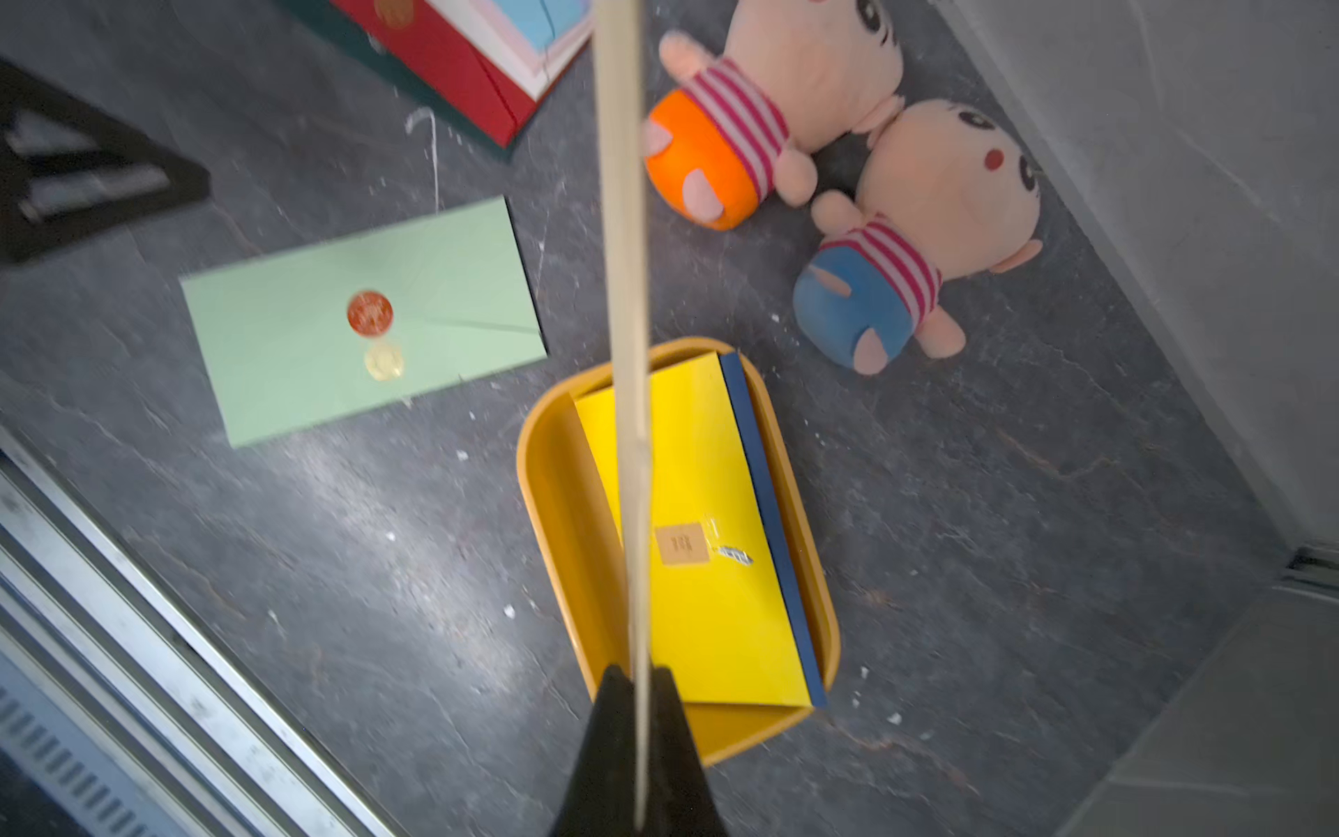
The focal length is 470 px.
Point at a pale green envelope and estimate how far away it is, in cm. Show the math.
Pixel: (281, 344)
Edges: (205, 364), (524, 277)
Apparent span = sqrt((524 - 205)**2 + (364 - 277)**2) = 331 px
Actual span ~ 21.9 cm
Distance = focal length * actual span / apparent span = 470 * 21.9 / 331 = 31.1 cm
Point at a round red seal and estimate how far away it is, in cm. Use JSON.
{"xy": [369, 306], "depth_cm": 32.8}
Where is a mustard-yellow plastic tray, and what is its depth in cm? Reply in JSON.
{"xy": [555, 466], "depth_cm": 33.0}
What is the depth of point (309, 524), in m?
0.324
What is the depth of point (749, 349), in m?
0.365
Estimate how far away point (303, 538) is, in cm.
32.4
